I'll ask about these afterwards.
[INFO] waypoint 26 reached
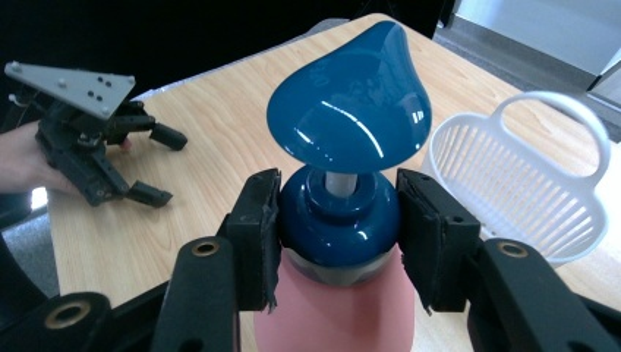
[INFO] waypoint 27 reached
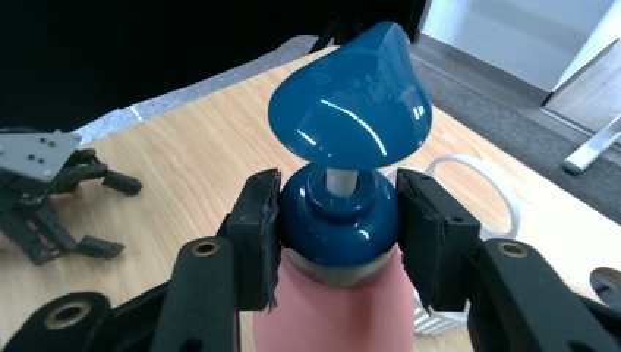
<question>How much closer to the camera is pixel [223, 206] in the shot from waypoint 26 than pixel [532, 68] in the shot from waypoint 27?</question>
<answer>108.9 cm</answer>
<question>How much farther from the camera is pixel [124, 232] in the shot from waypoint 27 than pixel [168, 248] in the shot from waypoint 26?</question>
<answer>4.9 cm</answer>
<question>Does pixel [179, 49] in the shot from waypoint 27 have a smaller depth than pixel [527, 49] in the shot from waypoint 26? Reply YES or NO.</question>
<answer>YES</answer>
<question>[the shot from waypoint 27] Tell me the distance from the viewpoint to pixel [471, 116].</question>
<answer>144.0 cm</answer>
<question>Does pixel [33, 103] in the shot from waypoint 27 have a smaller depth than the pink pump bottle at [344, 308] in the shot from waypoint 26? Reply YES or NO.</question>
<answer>NO</answer>
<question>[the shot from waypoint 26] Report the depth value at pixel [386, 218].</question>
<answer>8.4 cm</answer>
